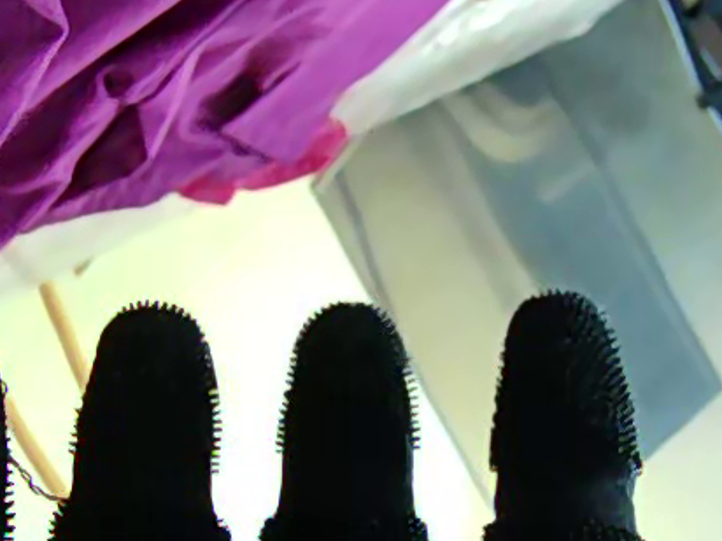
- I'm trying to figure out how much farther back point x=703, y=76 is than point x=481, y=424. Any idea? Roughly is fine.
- Point x=703, y=76 is 11 inches farther back.
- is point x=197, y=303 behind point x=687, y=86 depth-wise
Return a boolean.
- False
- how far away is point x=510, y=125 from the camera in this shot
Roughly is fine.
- It's 37 inches away.
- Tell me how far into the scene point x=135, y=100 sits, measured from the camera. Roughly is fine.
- It's about 13 inches away.
